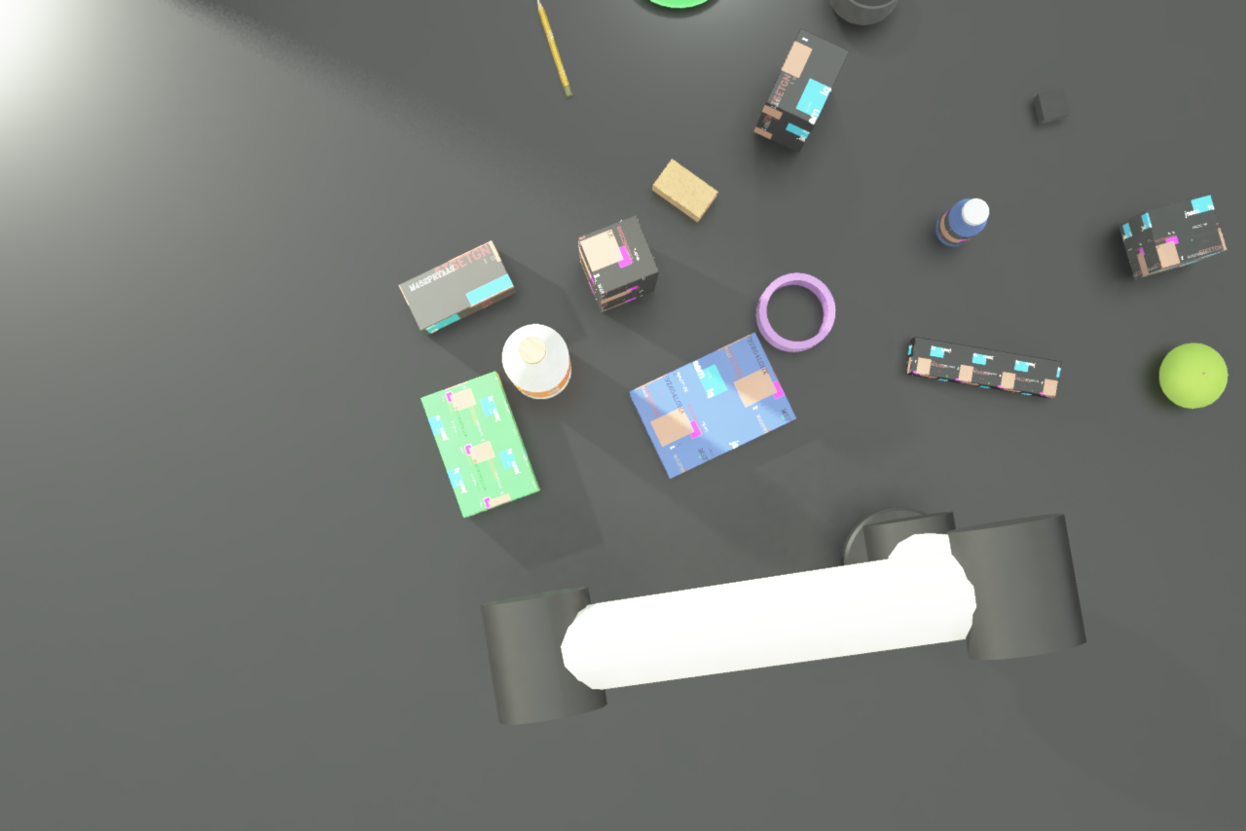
1. Say whether pixel (687, 370) is located less than 110 centimeters from the camera that shot this. Return JSON.
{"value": false}
2. What is the true 3D distance from the box located at (684, 190) to the bottle located at (962, 222) in cm? Return JSON.
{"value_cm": 34}
3. What's the camera's distance to the box located at (684, 190) in cm? Return JSON.
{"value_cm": 226}
4. how far away is the bottle located at (962, 222) from the camera in this shot
[cm] Return JSON.
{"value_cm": 218}
5. Is the camera more than 500 centimeters away from pixel (225, 343)? Return JSON.
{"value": false}
